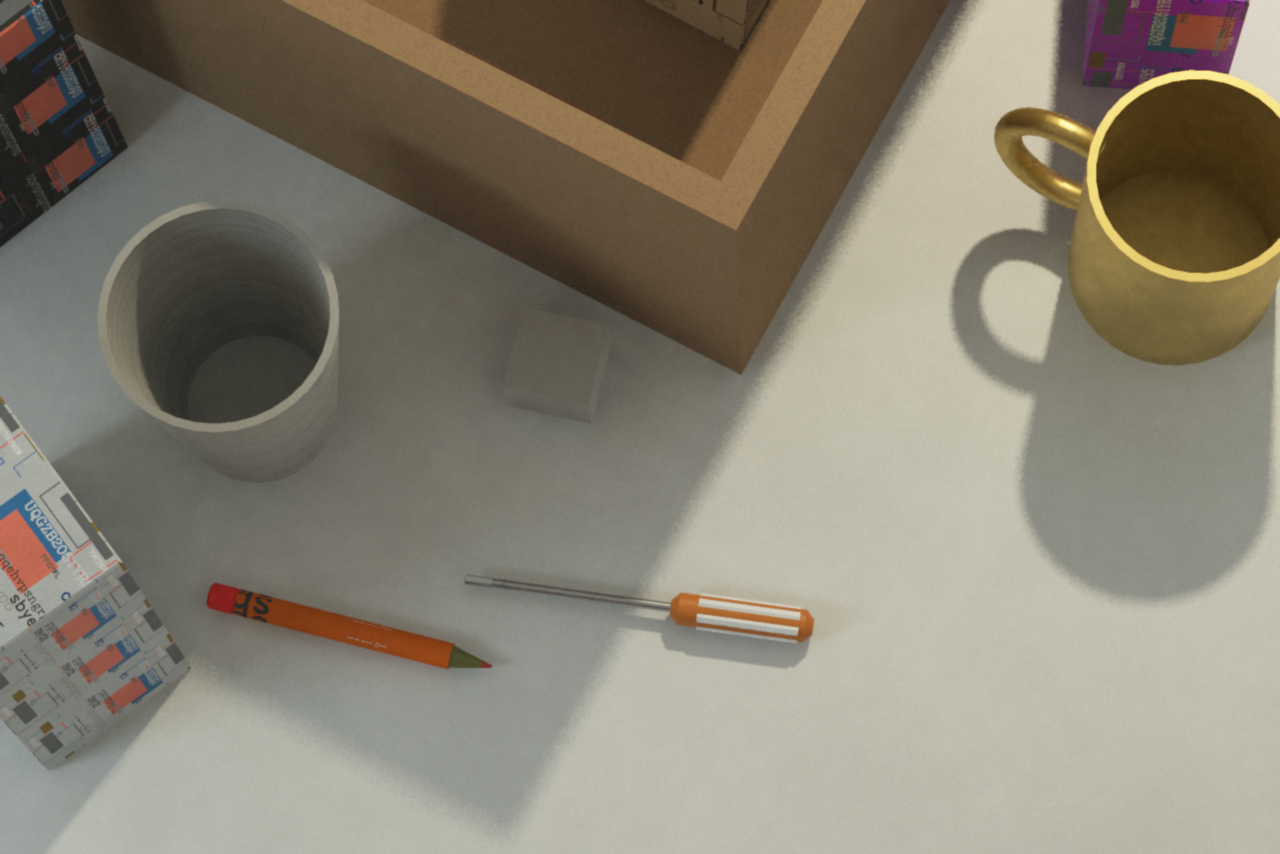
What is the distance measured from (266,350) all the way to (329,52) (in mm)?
154

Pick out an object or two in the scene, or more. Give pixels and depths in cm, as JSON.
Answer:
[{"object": "screwdriver", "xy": [691, 610], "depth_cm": 149.1}]

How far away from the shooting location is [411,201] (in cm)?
154.1

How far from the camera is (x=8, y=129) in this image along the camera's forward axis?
1467 millimetres

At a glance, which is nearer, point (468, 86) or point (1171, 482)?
point (468, 86)

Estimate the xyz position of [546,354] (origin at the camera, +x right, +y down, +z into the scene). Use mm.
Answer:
(-34, -26, 1504)

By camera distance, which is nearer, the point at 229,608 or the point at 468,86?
the point at 468,86

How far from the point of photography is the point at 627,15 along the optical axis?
156.1 cm

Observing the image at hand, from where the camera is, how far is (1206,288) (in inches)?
56.32

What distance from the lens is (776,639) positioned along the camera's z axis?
1.492 meters

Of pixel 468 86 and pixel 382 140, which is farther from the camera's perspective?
pixel 382 140

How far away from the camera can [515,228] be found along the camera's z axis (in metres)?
1.501

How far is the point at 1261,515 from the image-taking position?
1505 millimetres

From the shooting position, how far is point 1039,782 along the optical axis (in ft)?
4.863

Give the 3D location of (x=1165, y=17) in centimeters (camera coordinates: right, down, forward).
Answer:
(18.6, -14.5, 147.6)

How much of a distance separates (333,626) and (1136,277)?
1.023 ft

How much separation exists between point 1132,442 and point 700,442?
0.157 metres

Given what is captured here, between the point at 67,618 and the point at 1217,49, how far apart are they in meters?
0.464
